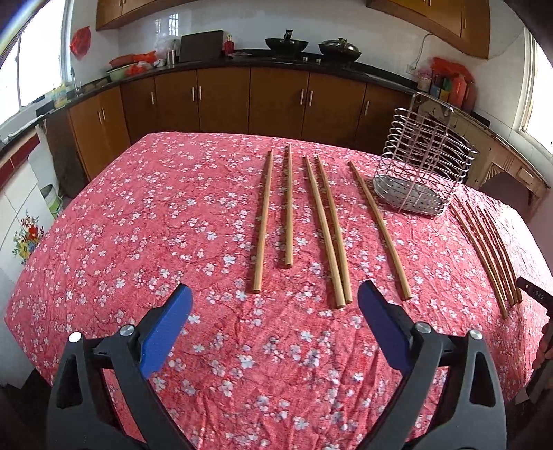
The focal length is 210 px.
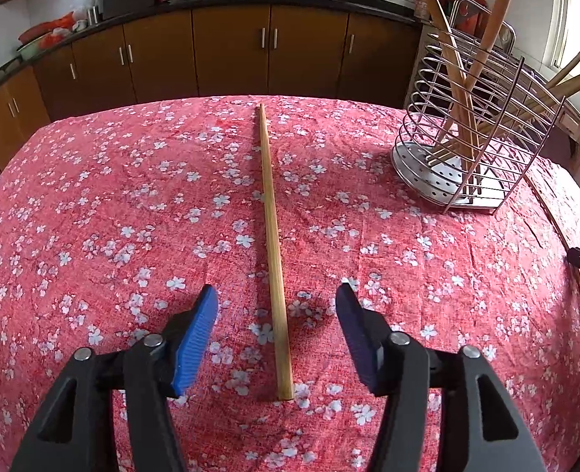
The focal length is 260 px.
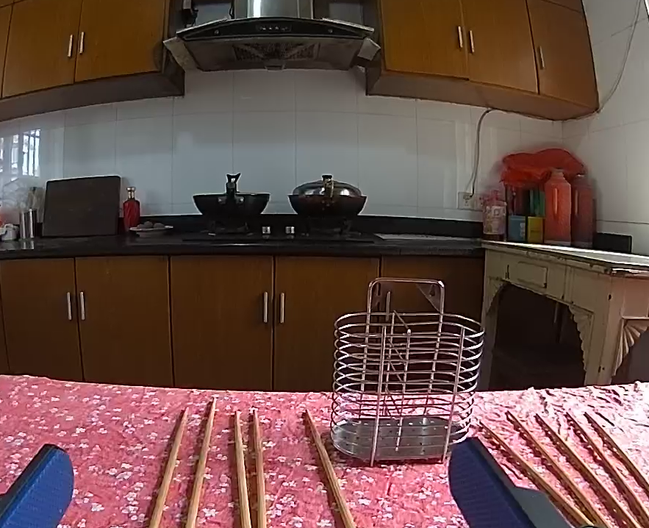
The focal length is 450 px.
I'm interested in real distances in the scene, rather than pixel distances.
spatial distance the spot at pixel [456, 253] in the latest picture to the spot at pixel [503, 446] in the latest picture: 1233 mm
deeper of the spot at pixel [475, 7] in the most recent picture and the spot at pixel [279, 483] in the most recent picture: The spot at pixel [475, 7] in the most recent picture
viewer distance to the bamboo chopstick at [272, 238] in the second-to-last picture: 143 mm
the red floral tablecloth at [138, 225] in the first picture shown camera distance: 213 mm
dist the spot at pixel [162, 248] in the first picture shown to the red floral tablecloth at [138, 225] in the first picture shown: 54 mm
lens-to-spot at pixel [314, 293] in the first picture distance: 177 mm
